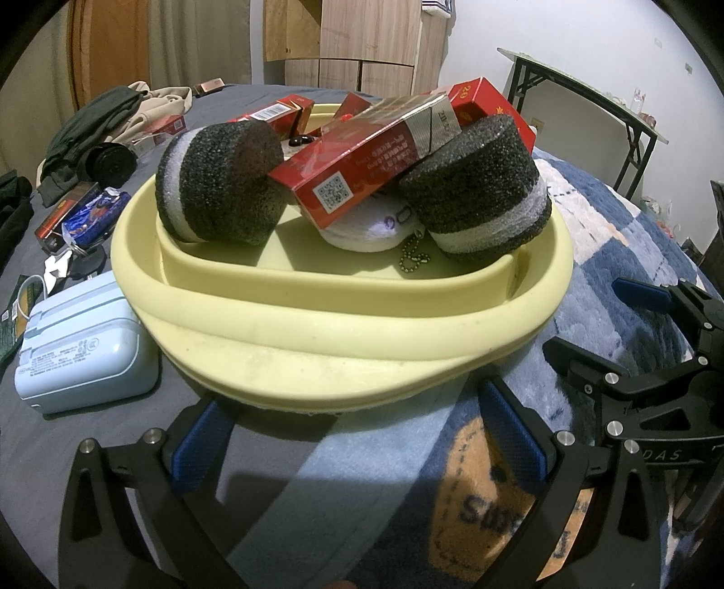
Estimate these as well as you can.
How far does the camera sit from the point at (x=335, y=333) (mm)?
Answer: 64 mm, roughly.
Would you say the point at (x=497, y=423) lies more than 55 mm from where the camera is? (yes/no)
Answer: Yes.
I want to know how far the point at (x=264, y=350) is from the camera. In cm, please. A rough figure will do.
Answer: Estimated at 6 cm.
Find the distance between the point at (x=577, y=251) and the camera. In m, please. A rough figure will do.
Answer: Maybe 0.15 m.
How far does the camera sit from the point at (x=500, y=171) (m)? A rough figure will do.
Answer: It's about 0.08 m away.
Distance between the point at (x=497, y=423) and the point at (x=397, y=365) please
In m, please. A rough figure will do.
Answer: Best guess: 0.06 m.
